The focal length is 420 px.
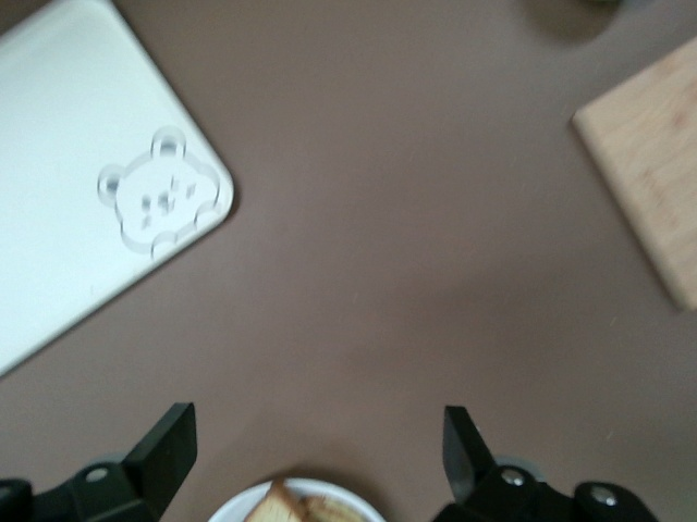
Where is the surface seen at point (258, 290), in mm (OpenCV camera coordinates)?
(-99, 30, 450)

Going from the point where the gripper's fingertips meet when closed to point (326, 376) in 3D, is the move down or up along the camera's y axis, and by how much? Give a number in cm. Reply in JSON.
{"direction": "down", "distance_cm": 6.3}

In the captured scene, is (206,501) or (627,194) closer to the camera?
(627,194)

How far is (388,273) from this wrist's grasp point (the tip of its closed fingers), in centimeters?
29.3

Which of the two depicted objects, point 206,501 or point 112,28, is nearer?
point 112,28

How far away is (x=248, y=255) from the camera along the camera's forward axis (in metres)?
0.448

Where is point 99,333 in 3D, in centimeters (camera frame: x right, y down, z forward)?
(-27.2, 7.6, 45.3)

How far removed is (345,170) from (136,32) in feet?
0.865

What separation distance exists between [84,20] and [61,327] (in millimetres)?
323

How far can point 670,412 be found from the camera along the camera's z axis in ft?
1.489

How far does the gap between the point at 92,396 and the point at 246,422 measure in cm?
17.1

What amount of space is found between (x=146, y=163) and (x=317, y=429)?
0.337 metres

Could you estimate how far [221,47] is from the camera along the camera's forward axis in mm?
439

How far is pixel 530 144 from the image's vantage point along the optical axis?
0.441 meters

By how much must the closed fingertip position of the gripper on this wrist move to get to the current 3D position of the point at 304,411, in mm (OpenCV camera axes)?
(-40, 102, 292)

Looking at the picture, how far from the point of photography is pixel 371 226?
44.6 cm

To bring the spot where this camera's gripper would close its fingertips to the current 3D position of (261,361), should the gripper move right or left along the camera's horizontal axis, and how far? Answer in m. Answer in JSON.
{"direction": "left", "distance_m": 0.085}

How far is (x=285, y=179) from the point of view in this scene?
445 mm

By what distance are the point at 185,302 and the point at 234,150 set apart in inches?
6.72

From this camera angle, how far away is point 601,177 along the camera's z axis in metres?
0.442

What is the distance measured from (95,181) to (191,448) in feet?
1.295

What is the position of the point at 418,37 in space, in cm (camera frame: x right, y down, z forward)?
(7.1, -23.6, 43.7)

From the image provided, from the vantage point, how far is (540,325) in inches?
17.72

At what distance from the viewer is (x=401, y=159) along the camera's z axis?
44.3 cm
